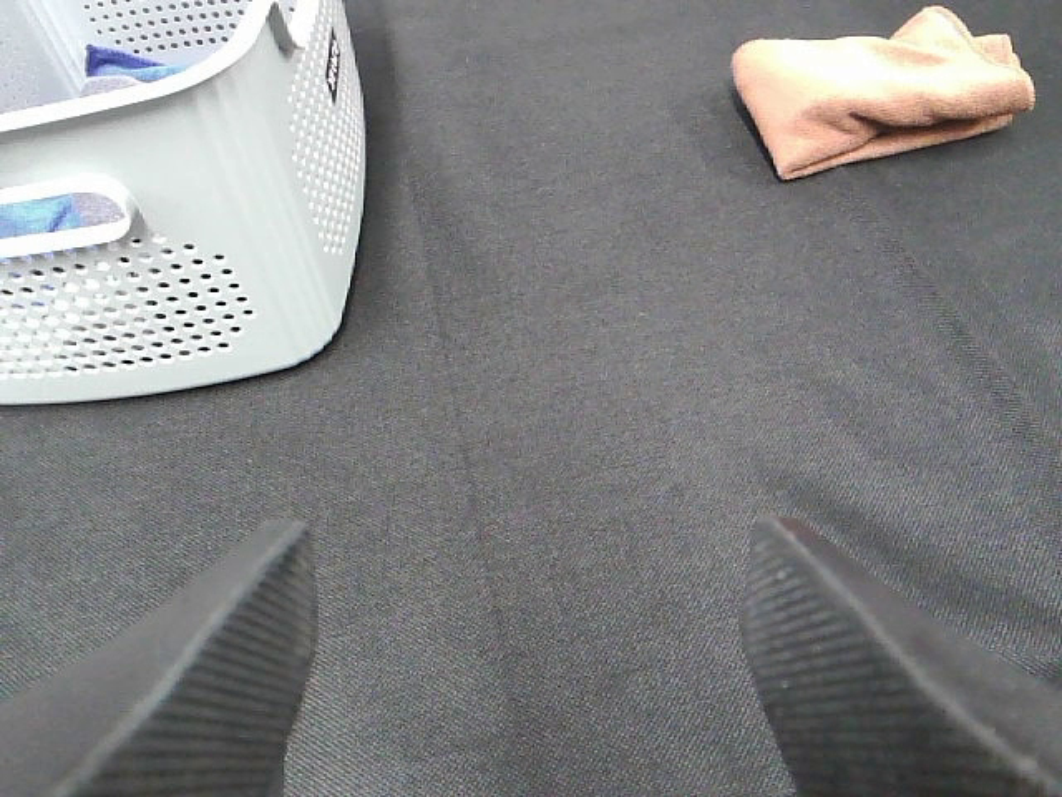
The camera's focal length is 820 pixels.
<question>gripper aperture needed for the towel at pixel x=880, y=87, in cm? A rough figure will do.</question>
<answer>approximately 9 centimetres</answer>
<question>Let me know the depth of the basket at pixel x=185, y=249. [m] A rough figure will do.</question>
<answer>approximately 0.38 metres</answer>
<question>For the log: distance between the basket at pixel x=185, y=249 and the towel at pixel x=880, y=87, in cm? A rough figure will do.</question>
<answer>approximately 43 centimetres</answer>
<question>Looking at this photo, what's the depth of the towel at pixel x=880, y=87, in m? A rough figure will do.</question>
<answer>approximately 0.53 metres</answer>
